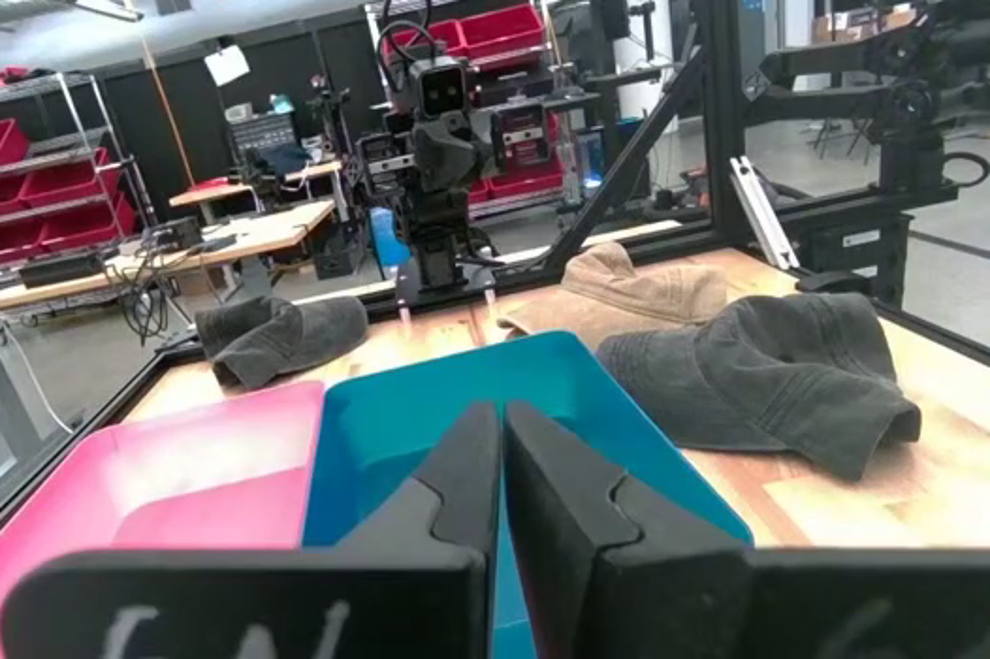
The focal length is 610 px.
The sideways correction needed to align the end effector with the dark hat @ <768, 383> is 7.6 in right.
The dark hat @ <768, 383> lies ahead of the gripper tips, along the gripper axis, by 10.0 in.
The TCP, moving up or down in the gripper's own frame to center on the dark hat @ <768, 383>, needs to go 4.3 in down.
